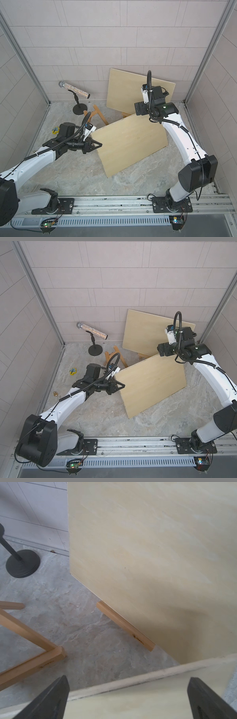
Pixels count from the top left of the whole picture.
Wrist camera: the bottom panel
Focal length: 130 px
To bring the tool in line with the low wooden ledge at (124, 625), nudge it left.
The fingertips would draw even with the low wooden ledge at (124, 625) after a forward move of 23 cm.
